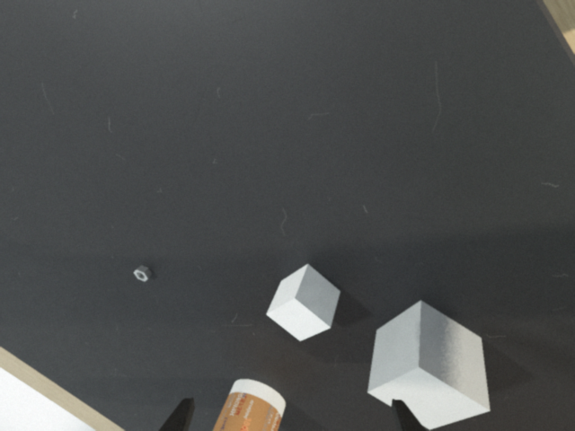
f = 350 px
From the camera's viewpoint, the farther of the surface at column 552, row 379 and the surface at column 104, row 352 is the surface at column 104, row 352.
The range from the camera to the nut at column 143, row 273 is 0.317 m.
Measured from the camera, the surface at column 241, row 422 sits behind the block at column 305, row 303 by 0.123 m.
The z-distance from the camera to the surface at column 63, row 129 is 0.251 m.
The camera depth at the surface at column 417, row 301 is 0.240 m.
The estimated depth of the surface at column 528, row 380 from the camera is 0.251 m.
In this image, the depth of the surface at column 516, row 16 is roughly 0.135 m.
